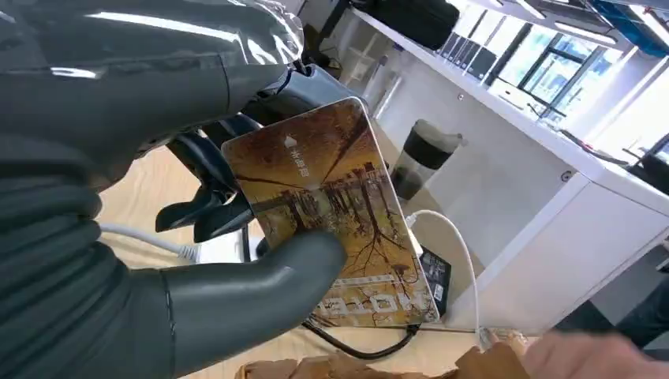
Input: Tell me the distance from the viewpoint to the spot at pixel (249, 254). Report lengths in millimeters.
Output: Estimated at 328 mm.
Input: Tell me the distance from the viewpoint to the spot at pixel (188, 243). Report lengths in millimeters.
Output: Estimated at 357 mm.
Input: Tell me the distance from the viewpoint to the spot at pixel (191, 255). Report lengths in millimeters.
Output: Estimated at 323 mm.
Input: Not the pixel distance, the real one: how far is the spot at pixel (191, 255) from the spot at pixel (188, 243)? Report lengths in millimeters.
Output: Estimated: 38 mm.
